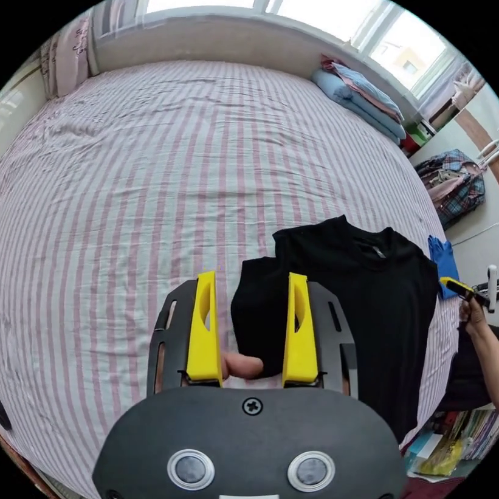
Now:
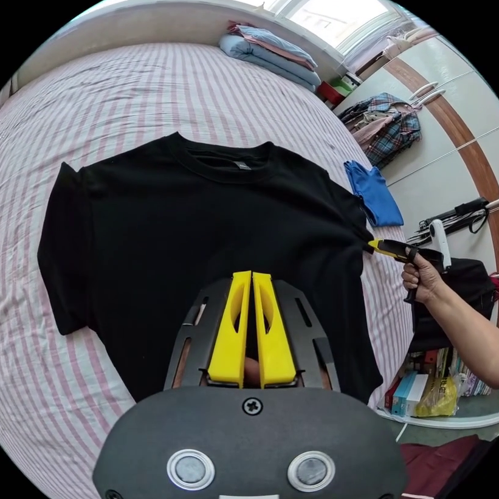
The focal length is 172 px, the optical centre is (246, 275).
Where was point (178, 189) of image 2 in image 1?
[347, 272]
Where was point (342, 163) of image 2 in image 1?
[426, 238]
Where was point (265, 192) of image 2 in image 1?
[389, 278]
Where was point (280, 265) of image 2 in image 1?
[390, 337]
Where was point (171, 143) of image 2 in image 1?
[341, 225]
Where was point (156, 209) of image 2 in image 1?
[335, 288]
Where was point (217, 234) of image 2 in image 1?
[365, 312]
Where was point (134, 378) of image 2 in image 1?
hidden
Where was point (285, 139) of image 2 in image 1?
[396, 219]
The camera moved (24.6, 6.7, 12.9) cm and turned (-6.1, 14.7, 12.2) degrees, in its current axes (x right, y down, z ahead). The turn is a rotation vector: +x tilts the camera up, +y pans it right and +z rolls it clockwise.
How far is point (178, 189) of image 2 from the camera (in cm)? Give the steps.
In image 1: (347, 272)
Lens distortion: too large to triangulate
Estimated depth ~ 27.0 cm
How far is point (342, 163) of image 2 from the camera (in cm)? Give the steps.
In image 1: (426, 238)
Lens distortion: too large to triangulate
Estimated depth ~ 58.4 cm
